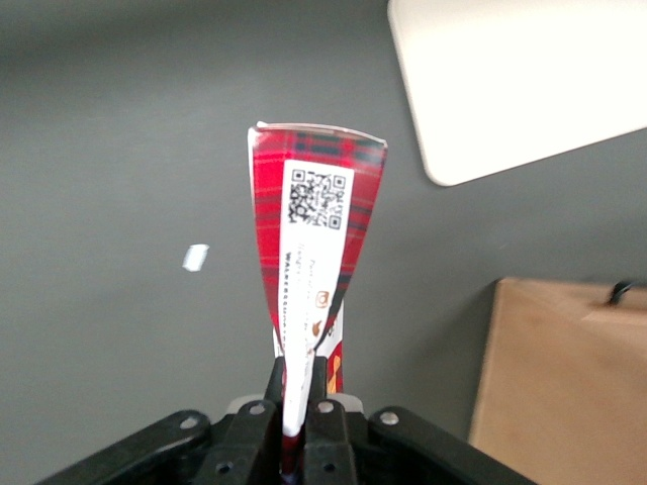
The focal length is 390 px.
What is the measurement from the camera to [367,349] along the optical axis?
59.4 centimetres

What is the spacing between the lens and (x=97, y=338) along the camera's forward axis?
1.856 ft

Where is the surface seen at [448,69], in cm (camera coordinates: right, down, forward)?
(16.2, -23.7, 51.8)

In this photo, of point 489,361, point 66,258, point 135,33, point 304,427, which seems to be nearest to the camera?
point 304,427

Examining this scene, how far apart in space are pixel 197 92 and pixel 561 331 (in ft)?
1.738

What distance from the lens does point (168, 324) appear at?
0.568 m

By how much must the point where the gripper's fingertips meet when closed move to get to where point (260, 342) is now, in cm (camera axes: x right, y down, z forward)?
(-8.6, 8.8, 41.8)

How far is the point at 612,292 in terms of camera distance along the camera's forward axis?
52.9 cm

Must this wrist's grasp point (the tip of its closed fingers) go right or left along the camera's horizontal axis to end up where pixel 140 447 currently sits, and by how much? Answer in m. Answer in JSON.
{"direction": "left", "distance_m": 0.035}

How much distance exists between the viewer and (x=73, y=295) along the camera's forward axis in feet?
1.808

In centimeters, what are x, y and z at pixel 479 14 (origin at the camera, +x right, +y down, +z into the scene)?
(19.9, -30.4, 50.7)

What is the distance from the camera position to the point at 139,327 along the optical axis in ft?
1.857

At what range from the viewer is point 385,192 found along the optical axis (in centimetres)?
55.1

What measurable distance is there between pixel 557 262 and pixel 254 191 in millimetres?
597

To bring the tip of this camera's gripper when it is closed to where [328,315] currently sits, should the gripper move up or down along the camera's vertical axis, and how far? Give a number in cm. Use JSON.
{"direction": "up", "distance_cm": 3.2}

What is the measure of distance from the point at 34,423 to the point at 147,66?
1.789ft

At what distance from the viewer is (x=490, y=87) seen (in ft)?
1.726

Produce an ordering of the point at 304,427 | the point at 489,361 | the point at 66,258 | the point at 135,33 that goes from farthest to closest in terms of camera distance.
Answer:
the point at 489,361, the point at 66,258, the point at 135,33, the point at 304,427

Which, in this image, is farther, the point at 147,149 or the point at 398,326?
the point at 398,326

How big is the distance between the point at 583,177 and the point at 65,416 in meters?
0.844

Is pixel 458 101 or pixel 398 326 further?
pixel 398 326

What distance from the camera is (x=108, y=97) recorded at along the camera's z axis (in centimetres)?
50.4

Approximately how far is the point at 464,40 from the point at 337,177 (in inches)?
19.87

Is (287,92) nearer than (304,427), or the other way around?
(304,427)

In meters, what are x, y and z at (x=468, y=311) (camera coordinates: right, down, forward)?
(0.215, 0.097, 0.593)

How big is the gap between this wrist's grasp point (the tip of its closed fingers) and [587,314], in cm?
40.1

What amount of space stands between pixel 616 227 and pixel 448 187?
267 millimetres
